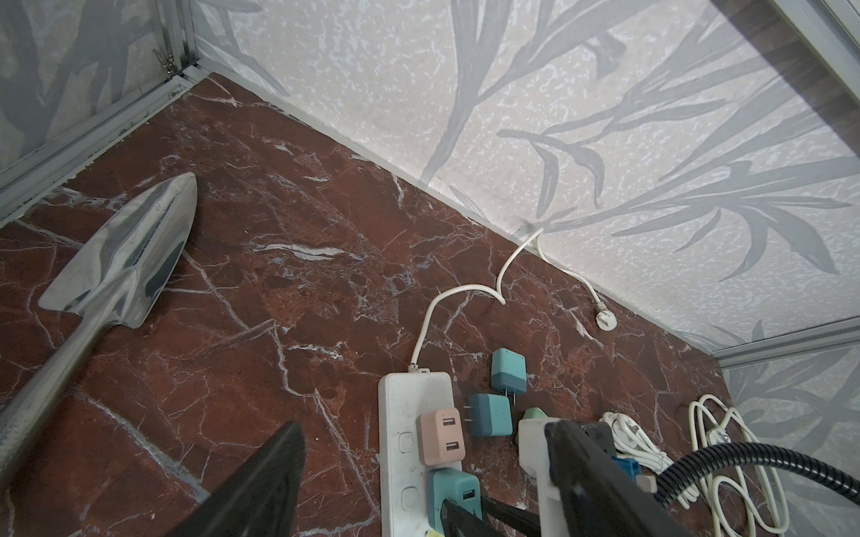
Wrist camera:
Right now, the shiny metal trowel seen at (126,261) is 12.8 inches from the gripper tips.
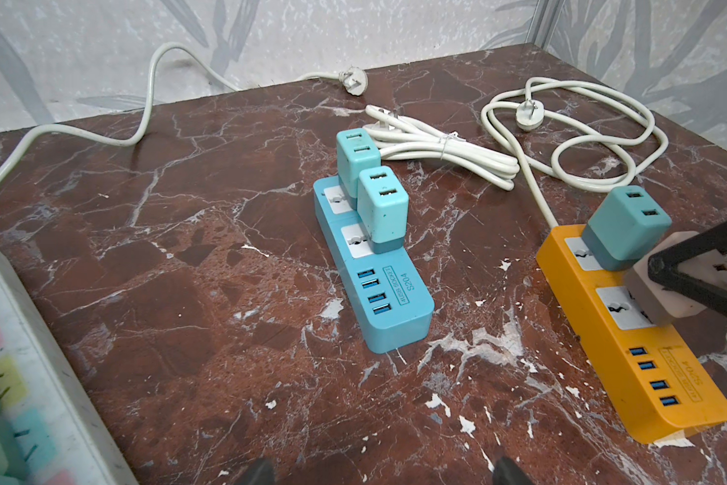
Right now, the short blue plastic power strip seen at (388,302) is 5.5 inches from the gripper tips.
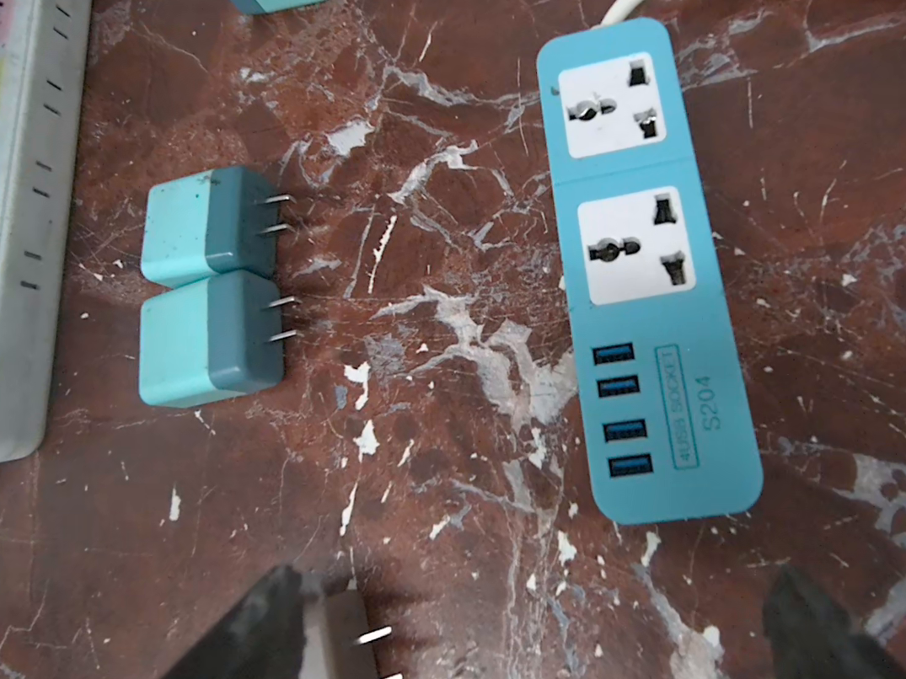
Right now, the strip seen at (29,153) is 11.8 inches from the gripper tips.
